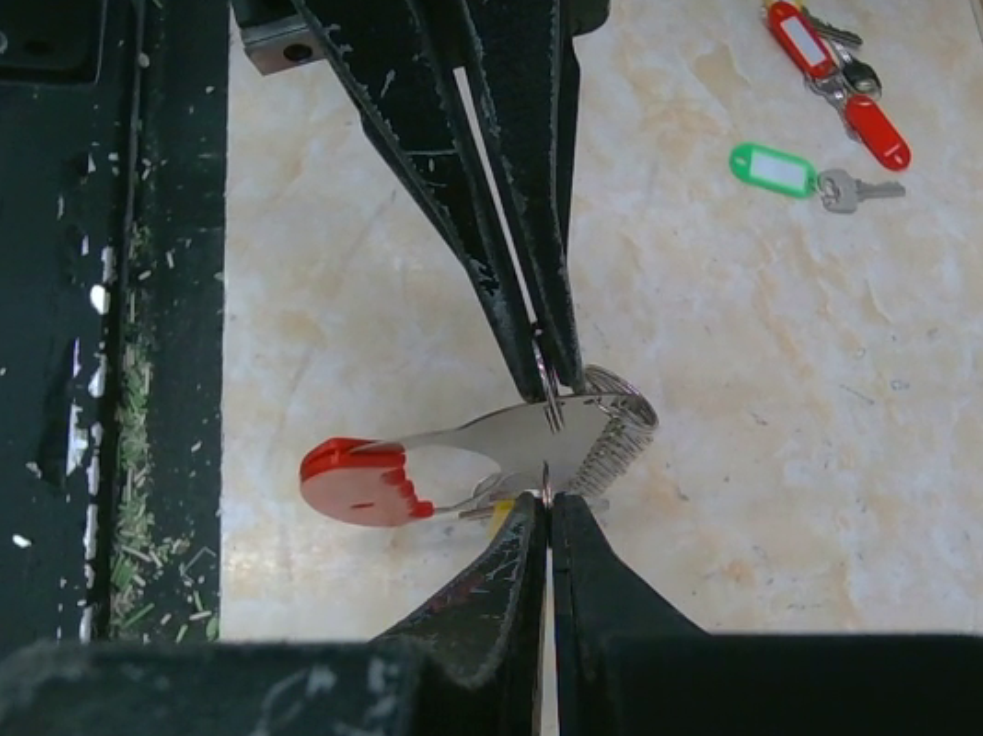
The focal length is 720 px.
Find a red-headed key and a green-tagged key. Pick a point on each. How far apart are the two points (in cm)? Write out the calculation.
Red-headed key: pixel (788, 24), depth ≈ 39.3 cm
Green-tagged key: pixel (761, 166), depth ≈ 37.0 cm
Offset across the image ≈ 8.9 cm
Depth offset = 39.3 − 37.0 = 2.3 cm
Distance = √(offset across the image² + depth offset²) = √(8.9² + 2.3²) = 9.2 cm
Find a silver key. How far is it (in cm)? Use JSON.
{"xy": [842, 190], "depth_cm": 37.8}
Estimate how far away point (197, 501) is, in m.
0.28
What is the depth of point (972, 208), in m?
0.40
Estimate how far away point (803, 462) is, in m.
0.33
